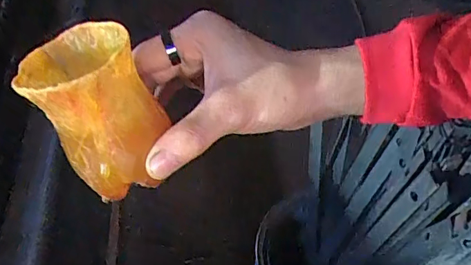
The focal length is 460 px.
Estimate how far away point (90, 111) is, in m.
0.218
